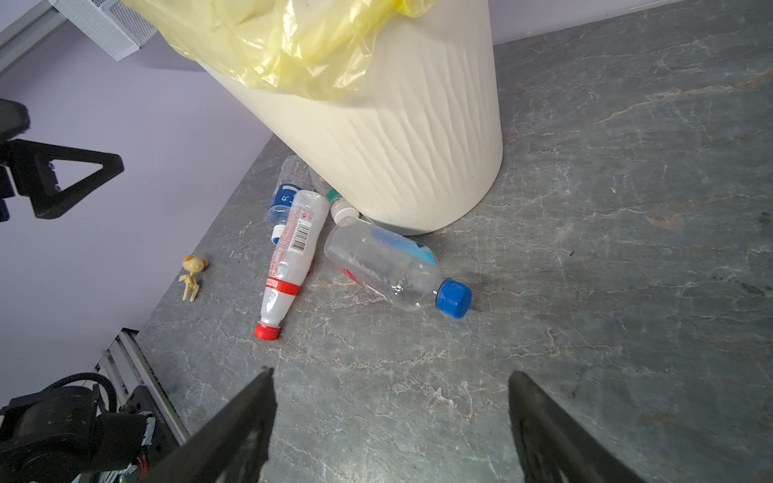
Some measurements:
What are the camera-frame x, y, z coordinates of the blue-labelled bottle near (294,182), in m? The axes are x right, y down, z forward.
(-0.165, -0.081, 0.464)

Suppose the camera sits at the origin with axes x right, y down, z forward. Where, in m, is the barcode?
(-0.131, 0.011, 0.388)

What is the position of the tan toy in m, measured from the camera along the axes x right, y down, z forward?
(-0.394, 0.060, 0.543)

